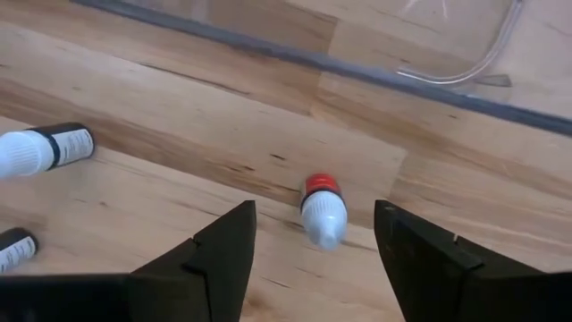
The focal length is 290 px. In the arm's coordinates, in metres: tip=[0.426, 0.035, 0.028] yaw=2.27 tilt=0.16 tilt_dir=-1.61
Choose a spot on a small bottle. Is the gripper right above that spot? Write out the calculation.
Small bottle: at (38, 148)
Spot straight below the gripper: (318, 211)
Error right in the picture ≈ -0.110 m
Error up in the picture ≈ 0.022 m
Picture right, in the arm's axes = (cos(yaw), sin(yaw)) = (cos(2.27), sin(2.27)) = (-0.644, 0.765)
Picture up, in the arm's axes = (-sin(yaw), cos(yaw)) = (-0.765, -0.644)
Move = error right × picture right + error up × picture up = -0.110 × (-0.644, 0.765) + 0.022 × (-0.765, -0.644) = (0.054, -0.098) m
Goal = tip + move = (0.426, 0.035) + (0.054, -0.098) = (0.480, -0.063) m
Length of the move = √(0.054² + (-0.098)²) = 0.112 m
Lined up (within 0.02 m)? 0.112 ≥ 0.02, so no
